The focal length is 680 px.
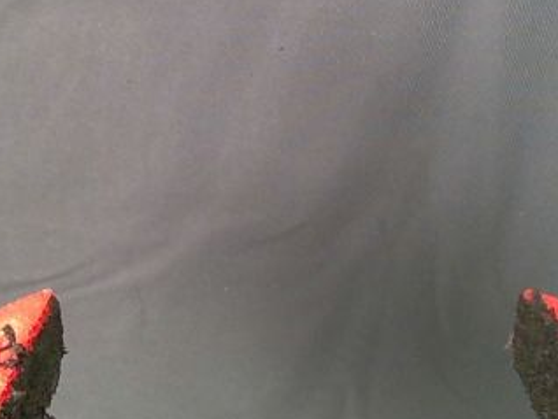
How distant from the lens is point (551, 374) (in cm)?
9.3

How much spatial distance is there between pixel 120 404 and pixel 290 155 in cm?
11.3

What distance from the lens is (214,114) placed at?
0.22 metres

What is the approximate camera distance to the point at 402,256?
0.24m

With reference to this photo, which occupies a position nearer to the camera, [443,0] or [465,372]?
[443,0]

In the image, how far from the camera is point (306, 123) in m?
0.22

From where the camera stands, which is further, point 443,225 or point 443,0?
point 443,225

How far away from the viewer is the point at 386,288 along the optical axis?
242 millimetres

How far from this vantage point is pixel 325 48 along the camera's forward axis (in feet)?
0.70

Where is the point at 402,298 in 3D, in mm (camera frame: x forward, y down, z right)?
(244, 31, 43)

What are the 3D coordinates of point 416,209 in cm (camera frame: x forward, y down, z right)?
(23.4, 0.0, 4.6)

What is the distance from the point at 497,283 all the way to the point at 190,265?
10.7 cm

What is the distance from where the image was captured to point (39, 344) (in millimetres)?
85

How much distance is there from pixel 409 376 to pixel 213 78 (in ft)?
0.42

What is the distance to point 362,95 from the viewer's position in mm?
220

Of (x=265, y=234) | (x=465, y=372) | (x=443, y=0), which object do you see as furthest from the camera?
(x=465, y=372)

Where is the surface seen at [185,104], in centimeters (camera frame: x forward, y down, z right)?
(21.6, -3.4, -3.1)

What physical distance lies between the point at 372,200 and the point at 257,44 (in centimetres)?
6.5

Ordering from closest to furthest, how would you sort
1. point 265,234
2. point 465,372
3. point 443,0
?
1. point 443,0
2. point 265,234
3. point 465,372

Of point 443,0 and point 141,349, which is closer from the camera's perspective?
point 443,0

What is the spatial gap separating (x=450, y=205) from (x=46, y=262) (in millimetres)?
139

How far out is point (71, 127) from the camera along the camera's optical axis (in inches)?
8.51
